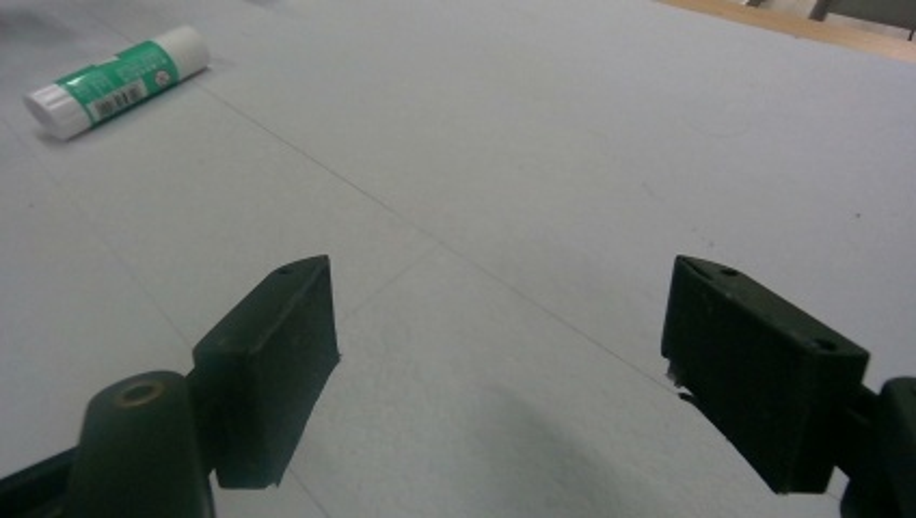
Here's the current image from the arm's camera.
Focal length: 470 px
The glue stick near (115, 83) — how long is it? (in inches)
3.8 in

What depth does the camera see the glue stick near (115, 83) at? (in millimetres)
248 mm

